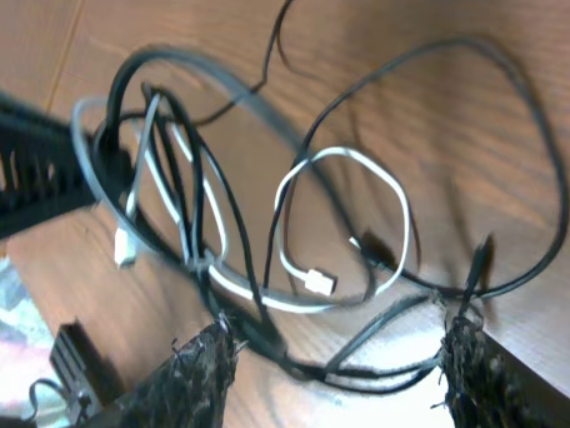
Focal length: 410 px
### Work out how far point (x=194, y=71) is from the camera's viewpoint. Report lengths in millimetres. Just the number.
507

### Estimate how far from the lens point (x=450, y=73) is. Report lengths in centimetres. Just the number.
28.6

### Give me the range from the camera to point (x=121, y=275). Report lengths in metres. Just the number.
0.559

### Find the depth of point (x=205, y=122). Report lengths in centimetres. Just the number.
47.8

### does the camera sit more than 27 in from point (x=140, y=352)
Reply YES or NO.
NO.

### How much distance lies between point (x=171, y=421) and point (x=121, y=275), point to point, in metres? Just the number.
0.531

